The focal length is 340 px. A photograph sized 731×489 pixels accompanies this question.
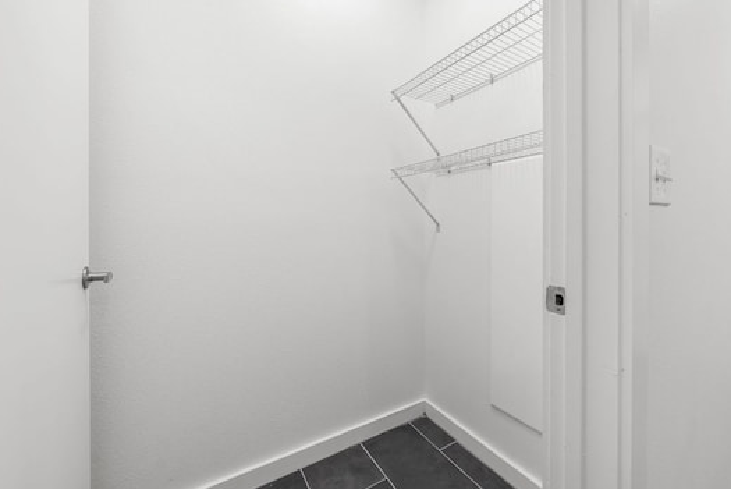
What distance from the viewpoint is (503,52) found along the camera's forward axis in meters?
1.33

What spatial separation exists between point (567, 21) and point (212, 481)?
1.78 metres

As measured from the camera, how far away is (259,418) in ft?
4.74

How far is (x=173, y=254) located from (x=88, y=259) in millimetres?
241

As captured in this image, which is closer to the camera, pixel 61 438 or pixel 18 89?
pixel 18 89

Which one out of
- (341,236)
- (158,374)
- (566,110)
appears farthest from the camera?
(341,236)

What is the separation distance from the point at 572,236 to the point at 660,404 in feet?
1.32

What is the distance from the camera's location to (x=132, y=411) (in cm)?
124

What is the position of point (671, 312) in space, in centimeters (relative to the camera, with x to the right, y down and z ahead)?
(63, 14, 64)

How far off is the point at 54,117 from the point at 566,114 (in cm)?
107

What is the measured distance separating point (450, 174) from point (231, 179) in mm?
1021

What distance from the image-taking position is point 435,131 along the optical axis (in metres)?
1.80

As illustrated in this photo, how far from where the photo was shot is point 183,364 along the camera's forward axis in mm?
1310

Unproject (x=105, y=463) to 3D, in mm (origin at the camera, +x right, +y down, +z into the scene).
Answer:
(-848, 720, 1197)

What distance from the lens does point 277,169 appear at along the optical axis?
1449 mm

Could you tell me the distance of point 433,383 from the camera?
183 centimetres

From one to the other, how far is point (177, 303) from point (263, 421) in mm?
605

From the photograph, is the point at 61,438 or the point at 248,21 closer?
the point at 61,438

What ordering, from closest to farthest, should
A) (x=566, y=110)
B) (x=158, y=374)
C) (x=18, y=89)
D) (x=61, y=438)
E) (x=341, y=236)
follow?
(x=566, y=110) → (x=18, y=89) → (x=61, y=438) → (x=158, y=374) → (x=341, y=236)

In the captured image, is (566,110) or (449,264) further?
(449,264)

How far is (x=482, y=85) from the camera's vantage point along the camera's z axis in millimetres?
1479

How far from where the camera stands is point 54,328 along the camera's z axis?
820mm

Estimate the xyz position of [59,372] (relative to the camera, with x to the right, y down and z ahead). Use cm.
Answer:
(-70, 29, 84)
